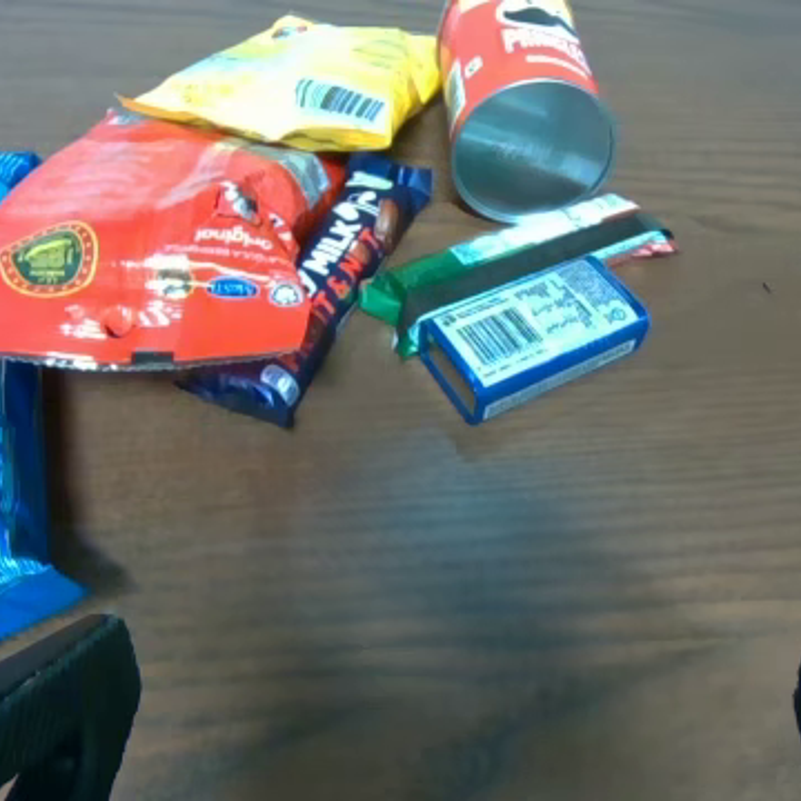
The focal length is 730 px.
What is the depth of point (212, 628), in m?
0.20
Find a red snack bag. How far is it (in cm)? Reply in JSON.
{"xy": [123, 270], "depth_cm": 21.5}
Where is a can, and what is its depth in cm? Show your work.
Location: (528, 112)
Opposite edges: (448, 114), (598, 98)
Apparent span = sqrt((598 - 448)**2 + (114 - 98)**2) = 151 px
Physical span ~ 5.8 cm
Depth = focal length * physical span / apparent span = 730 * 5.8 / 151 = 28.0 cm
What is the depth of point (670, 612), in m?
0.22
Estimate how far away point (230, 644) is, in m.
0.20
